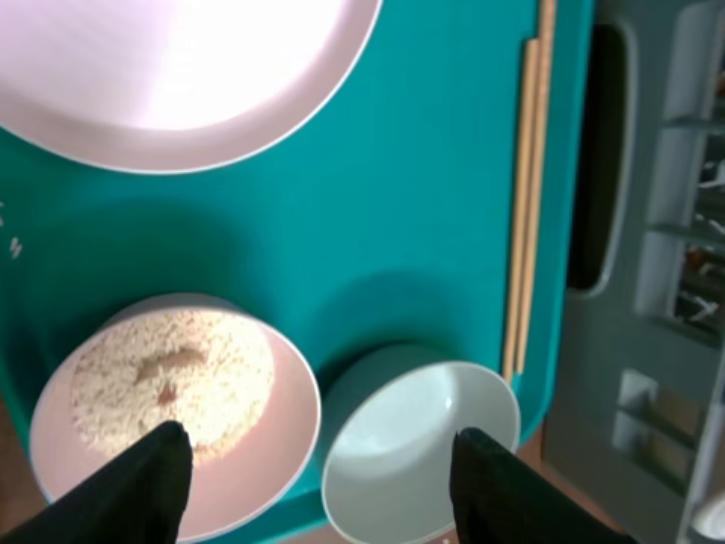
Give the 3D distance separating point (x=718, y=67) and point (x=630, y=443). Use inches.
8.5 inches
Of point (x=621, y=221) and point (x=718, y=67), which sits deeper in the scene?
Point (x=621, y=221)
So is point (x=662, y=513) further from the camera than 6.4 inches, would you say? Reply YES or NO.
YES
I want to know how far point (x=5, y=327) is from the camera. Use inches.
7.8 inches
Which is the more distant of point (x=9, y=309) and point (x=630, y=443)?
Point (x=630, y=443)
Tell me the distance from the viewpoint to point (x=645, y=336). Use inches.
11.3 inches
